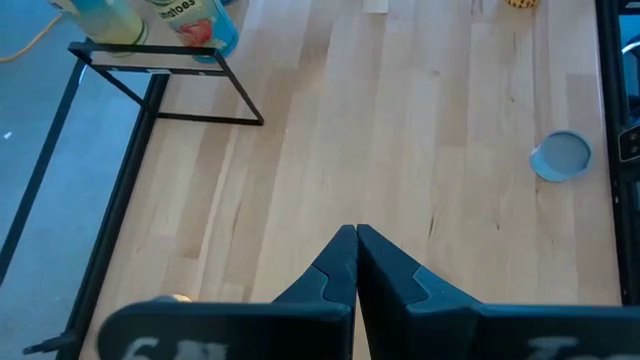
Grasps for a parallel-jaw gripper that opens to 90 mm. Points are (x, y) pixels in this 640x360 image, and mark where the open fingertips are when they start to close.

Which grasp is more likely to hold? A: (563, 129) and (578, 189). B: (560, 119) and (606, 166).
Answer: A

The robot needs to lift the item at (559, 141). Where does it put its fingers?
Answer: [[533, 137], [578, 184]]

